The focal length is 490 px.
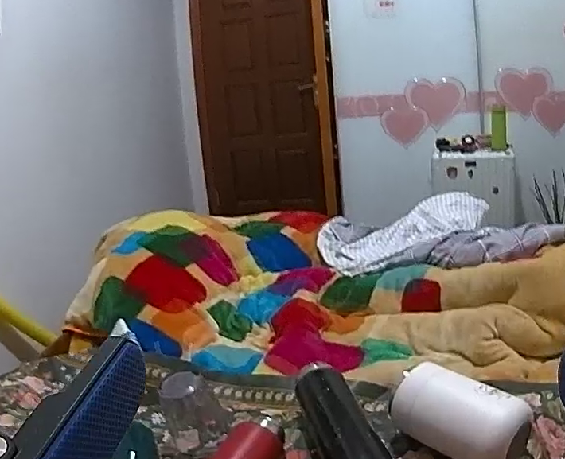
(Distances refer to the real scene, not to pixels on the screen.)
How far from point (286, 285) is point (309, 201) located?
196.1 centimetres

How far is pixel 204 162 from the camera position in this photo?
121.96 inches

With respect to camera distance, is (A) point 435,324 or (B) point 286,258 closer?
(A) point 435,324

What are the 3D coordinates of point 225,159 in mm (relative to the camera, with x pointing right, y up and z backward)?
(-362, 436, -3071)

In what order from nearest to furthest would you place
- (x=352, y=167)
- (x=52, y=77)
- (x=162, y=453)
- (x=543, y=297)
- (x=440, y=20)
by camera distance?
(x=162, y=453)
(x=543, y=297)
(x=52, y=77)
(x=440, y=20)
(x=352, y=167)

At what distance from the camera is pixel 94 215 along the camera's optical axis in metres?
2.100

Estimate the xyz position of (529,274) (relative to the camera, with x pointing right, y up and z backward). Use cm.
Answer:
(42.6, -8.3, -77.8)

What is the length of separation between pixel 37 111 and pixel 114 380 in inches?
75.08

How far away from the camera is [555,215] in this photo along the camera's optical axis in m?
2.082

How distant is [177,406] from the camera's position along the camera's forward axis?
1.642ft

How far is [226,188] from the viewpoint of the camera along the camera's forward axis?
10.261 feet

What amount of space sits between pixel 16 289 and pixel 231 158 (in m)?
1.743

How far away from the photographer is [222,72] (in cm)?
291.0

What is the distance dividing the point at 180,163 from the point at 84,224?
1.065 meters

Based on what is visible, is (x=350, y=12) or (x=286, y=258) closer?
(x=286, y=258)

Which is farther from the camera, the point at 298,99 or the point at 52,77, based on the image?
the point at 298,99

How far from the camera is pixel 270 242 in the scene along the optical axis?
1.243 metres

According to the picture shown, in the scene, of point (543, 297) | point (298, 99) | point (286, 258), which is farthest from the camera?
point (298, 99)

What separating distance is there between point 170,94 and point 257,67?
1.800ft

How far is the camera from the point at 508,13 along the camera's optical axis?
1.910 m

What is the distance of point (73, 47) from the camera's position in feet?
6.237

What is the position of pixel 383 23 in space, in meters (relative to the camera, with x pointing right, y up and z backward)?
(0.443, 0.942, -2.080)

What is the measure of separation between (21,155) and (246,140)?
62.54 inches
